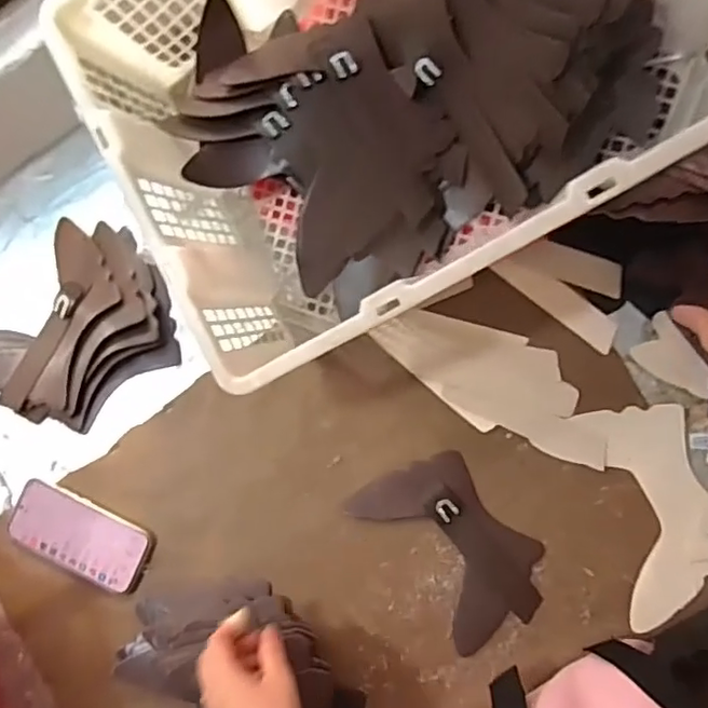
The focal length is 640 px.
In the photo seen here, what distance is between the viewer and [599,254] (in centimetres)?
66.4

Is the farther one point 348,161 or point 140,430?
point 140,430

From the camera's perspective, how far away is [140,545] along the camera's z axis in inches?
26.33

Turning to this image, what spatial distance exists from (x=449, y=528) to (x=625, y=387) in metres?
0.225

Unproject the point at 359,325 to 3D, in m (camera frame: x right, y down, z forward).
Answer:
(0.005, -0.016, 0.498)

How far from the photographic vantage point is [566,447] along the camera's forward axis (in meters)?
0.638

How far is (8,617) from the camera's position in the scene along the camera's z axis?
2.211ft

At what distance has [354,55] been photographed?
1.978 ft

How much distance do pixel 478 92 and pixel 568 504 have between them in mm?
392

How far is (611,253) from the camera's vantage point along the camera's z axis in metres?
0.658

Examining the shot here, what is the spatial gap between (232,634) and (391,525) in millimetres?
202

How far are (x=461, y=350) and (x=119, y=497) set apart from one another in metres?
0.402

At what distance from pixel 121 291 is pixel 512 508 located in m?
0.474

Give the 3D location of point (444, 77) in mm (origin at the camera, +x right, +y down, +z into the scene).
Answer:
(79, -234, 598)

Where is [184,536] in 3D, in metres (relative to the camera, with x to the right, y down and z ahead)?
(-0.182, 0.202, 0.664)

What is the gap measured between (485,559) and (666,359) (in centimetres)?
26.6

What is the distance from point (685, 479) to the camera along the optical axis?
0.623m

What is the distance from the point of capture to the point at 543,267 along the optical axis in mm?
684

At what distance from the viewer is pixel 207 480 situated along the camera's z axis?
0.665 m

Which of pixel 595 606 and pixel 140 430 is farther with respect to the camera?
pixel 140 430
